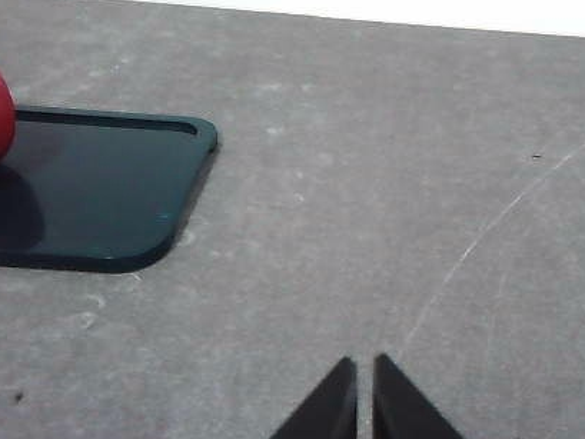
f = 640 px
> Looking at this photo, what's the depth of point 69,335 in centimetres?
29.3
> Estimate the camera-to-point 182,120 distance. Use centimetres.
45.7
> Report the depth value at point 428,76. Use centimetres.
56.4
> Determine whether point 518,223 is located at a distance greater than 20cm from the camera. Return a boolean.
true
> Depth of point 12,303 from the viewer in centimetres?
31.0
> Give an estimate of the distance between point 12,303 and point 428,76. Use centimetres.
39.1
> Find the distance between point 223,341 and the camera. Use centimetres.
29.0
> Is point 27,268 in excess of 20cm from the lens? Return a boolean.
true
